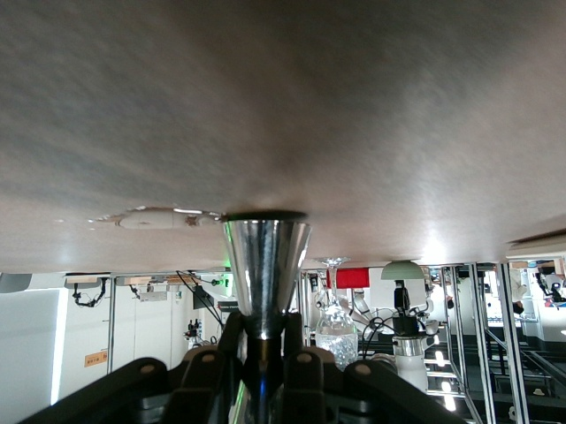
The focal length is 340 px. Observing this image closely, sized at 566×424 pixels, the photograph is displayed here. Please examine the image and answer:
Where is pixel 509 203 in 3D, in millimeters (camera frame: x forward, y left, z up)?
(142, -94, 5)

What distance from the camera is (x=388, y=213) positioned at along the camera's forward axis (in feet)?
0.502

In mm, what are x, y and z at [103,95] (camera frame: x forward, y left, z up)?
(48, 26, 17)

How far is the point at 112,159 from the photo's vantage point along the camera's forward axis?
0.073m

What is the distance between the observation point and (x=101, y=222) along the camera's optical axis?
0.147 meters

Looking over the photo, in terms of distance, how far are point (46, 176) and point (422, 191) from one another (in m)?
0.108

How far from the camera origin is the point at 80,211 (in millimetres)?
124

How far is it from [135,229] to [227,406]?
93 millimetres

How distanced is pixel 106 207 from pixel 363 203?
0.304 feet

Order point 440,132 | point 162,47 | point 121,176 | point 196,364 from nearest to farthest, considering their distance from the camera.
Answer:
1. point 162,47
2. point 440,132
3. point 121,176
4. point 196,364

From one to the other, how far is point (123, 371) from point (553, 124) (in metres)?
0.130

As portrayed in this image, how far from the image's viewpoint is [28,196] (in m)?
0.102

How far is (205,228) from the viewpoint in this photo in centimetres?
17.0

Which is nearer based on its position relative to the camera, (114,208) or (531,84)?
(531,84)

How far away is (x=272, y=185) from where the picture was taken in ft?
0.328

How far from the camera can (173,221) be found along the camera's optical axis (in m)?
0.145

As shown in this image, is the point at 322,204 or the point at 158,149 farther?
the point at 322,204

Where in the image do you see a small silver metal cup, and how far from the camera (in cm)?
(265, 261), 13.4 cm
